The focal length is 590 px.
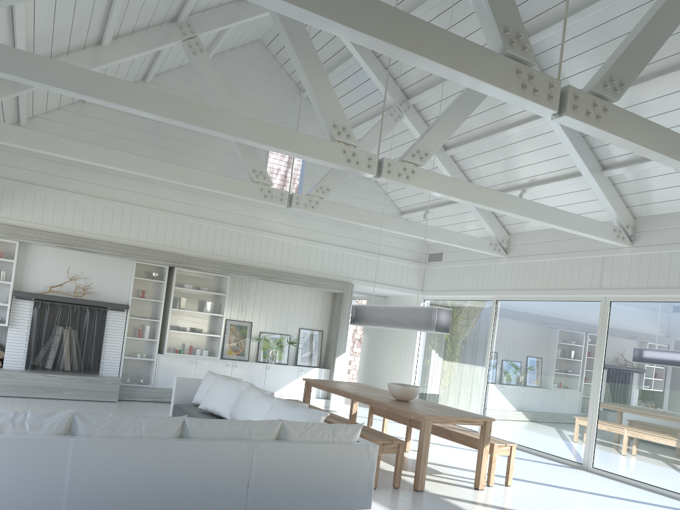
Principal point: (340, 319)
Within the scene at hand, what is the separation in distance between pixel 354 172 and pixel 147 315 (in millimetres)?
5309

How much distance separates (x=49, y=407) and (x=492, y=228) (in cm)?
720

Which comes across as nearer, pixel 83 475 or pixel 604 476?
pixel 83 475

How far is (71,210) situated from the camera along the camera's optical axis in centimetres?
881

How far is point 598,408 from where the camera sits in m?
8.00

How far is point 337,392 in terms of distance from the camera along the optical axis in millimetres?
7458

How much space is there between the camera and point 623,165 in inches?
285

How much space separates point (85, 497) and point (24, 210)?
20.5 ft

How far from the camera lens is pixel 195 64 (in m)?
7.33

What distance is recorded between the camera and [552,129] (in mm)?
7568

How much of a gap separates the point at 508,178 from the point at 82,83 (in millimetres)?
6219

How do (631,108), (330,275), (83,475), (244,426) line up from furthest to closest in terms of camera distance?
1. (330,275)
2. (631,108)
3. (244,426)
4. (83,475)

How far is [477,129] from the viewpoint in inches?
332

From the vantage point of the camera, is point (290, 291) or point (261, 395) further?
point (290, 291)

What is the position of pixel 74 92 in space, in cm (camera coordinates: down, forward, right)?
(-179, 461, -210)

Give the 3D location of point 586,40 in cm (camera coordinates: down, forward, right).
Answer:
(-301, 633, 266)

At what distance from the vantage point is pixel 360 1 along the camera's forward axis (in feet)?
10.4

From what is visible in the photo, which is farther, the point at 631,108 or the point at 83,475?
the point at 631,108

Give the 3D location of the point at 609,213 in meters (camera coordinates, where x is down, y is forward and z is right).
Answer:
(-1.40, 7.73, 3.55)

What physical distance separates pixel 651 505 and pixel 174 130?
8.51 meters

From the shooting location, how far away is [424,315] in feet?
21.5

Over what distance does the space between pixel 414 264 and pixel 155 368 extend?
536 centimetres

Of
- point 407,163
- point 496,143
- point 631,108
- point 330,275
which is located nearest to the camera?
point 407,163
